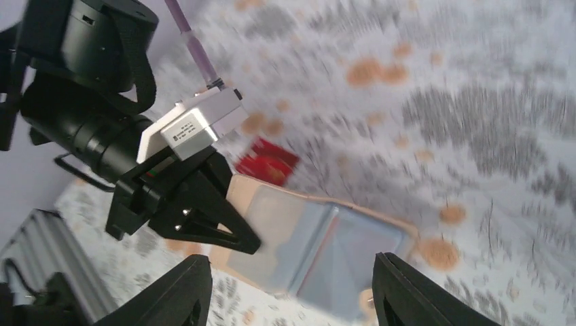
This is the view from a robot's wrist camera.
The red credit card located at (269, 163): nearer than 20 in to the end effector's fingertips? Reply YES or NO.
YES
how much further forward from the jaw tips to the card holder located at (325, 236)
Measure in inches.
4.5
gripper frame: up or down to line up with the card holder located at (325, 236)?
down
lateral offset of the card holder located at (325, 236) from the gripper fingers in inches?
right: 0.9
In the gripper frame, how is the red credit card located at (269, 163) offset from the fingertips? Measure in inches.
left: 1.4; down: 3.7; forward: 11.2
